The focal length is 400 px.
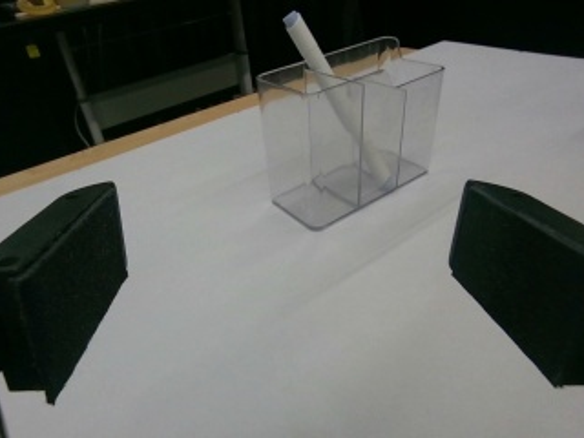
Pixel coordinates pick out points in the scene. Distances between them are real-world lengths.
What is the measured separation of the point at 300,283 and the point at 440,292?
82 mm

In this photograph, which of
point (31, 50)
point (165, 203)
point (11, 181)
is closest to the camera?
point (165, 203)

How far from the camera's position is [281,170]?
29.3 centimetres

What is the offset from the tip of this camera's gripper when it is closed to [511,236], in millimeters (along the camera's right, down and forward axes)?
(50, 8, -21)

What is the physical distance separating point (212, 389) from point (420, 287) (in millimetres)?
133

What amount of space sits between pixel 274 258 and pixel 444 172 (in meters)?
0.17

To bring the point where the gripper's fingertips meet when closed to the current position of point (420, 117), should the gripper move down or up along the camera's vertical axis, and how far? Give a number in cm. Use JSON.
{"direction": "up", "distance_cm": 7.1}

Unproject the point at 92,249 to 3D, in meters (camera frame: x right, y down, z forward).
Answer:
(-0.042, 0.006, 0.079)

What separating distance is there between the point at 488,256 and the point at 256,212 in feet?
0.78

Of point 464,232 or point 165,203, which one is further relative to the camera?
point 165,203

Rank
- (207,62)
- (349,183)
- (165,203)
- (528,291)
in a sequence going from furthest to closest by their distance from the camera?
(207,62) → (165,203) → (349,183) → (528,291)

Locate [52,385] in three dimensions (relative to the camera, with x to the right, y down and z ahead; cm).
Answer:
(-4.3, 3.0, 6.8)

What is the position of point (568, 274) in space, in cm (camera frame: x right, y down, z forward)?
(4.9, 1.0, 7.4)

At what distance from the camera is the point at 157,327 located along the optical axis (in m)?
0.23

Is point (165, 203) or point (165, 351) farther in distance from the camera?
point (165, 203)

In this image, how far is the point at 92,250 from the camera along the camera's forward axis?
0.08m

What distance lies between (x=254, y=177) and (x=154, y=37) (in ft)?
5.87

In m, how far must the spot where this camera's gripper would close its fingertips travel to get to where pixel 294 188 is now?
0.18

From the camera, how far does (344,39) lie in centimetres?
220.5

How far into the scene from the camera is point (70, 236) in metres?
0.07

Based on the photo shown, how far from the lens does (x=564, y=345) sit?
2.99 inches

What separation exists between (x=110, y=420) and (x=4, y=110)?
73.64 inches

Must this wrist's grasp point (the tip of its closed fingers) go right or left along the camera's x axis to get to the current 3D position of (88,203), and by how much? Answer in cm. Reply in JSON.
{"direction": "left", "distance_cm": 4.0}

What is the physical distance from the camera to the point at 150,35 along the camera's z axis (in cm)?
181.5

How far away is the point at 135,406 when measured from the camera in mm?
189

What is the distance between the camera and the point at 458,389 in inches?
7.42

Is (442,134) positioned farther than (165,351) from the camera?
Yes
